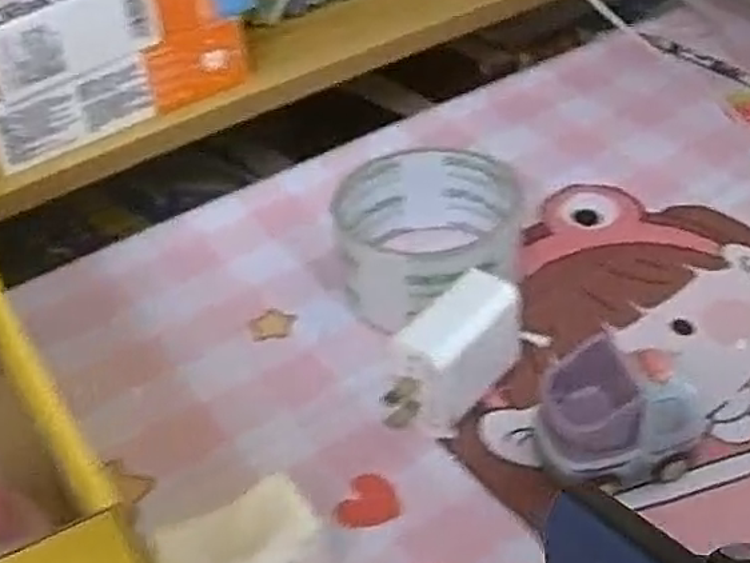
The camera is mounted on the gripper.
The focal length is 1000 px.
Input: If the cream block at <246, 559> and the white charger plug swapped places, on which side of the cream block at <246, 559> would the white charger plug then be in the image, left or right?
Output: left
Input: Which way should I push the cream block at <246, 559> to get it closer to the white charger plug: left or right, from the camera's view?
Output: right
